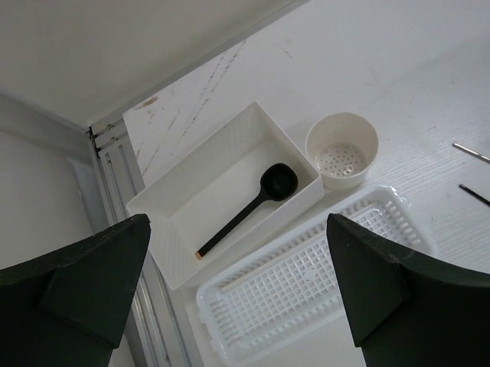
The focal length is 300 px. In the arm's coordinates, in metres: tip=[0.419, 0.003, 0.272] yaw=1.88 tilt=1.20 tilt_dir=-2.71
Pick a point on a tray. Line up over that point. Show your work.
Tray: pixel (279, 293)
Spot straight below the gripper: (300, 254)
Offset right in the picture: about -0.029 m
Offset up in the picture: about -0.048 m
Picture right, in the arm's axes = (cos(yaw), sin(yaw)) = (cos(1.88), sin(1.88)) = (-0.304, 0.953)
Picture up, in the arm's axes = (-sin(yaw), cos(yaw)) = (-0.953, -0.304)
Move = offset right * picture right + offset up * picture up = -0.029 * (-0.304, 0.953) + (-0.048) * (-0.953, -0.304) = (0.055, -0.013) m
Target = tip + move = (0.419, 0.003) + (0.055, -0.013) = (0.474, -0.010) m
Distance to move = sqrt(0.055^2 + (-0.013)^2) = 0.057 m
Lined up to begin with (within 0.02 m)? 0.057 >= 0.02, so no
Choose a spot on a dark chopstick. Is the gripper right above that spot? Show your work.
Dark chopstick: pixel (470, 191)
Spot straight below the gripper: (300, 254)
Offset right in the picture: about 0.200 m
Offset up in the picture: about 0.065 m
Picture right, in the arm's axes = (cos(yaw), sin(yaw)) = (cos(1.88), sin(1.88)) = (-0.304, 0.953)
Picture up, in the arm's axes = (-sin(yaw), cos(yaw)) = (-0.953, -0.304)
Move = offset right * picture right + offset up * picture up = 0.200 * (-0.304, 0.953) + 0.065 * (-0.953, -0.304) = (-0.123, 0.171) m
Target = tip + move = (0.419, 0.003) + (-0.123, 0.171) = (0.296, 0.174) m
Distance to move = sqrt((-0.123)^2 + 0.171^2) = 0.211 m
Lined up (within 0.02 m)? 0.211 >= 0.02, so no
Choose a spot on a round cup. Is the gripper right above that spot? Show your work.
Round cup: pixel (342, 139)
Spot straight below the gripper: (300, 254)
Offset right in the picture: about 0.065 m
Offset up in the picture: about 0.143 m
Picture right, in the arm's axes = (cos(yaw), sin(yaw)) = (cos(1.88), sin(1.88)) = (-0.304, 0.953)
Picture up, in the arm's axes = (-sin(yaw), cos(yaw)) = (-0.953, -0.304)
Move = offset right * picture right + offset up * picture up = 0.065 * (-0.304, 0.953) + 0.143 * (-0.953, -0.304) = (-0.156, 0.018) m
Target = tip + move = (0.419, 0.003) + (-0.156, 0.018) = (0.263, 0.021) m
Distance to move = sqrt((-0.156)^2 + 0.018^2) = 0.157 m
Lined up (within 0.02 m)? 0.157 >= 0.02, so no
